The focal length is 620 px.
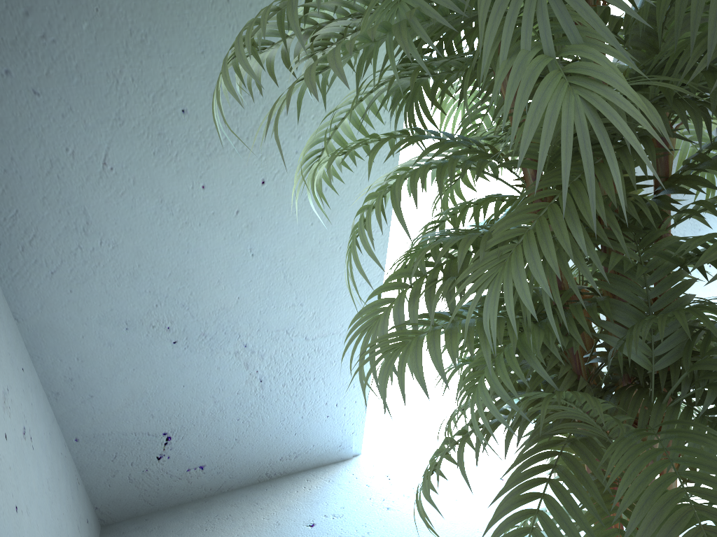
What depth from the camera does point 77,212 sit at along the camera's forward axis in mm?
1582

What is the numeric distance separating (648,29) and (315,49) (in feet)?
1.62

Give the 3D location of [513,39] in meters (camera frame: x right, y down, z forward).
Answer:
(0.15, -0.23, 0.62)

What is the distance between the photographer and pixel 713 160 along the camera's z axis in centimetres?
80

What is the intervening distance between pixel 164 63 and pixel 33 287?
0.73 metres

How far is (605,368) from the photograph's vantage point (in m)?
2.82

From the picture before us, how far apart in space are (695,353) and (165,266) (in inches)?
54.2

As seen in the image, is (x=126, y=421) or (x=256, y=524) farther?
(x=256, y=524)

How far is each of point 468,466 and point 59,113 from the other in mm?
1990

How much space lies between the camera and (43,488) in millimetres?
1709

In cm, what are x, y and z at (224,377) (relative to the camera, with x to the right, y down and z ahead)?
(-47, 38, 218)

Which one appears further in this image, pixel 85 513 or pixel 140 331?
pixel 85 513

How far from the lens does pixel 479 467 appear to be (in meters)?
2.53

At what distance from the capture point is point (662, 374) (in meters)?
0.85

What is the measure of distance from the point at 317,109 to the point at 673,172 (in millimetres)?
1409

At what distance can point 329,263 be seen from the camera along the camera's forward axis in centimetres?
200

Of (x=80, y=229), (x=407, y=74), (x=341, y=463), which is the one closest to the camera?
(x=407, y=74)

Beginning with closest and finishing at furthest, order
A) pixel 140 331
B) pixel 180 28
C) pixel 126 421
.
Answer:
1. pixel 180 28
2. pixel 140 331
3. pixel 126 421

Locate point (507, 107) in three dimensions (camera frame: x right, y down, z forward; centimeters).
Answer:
(14, -15, 59)

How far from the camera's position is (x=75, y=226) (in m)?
1.61

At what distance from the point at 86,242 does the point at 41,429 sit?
1.96 ft

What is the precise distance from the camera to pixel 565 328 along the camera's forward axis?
91 cm

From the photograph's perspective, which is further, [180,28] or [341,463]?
[341,463]
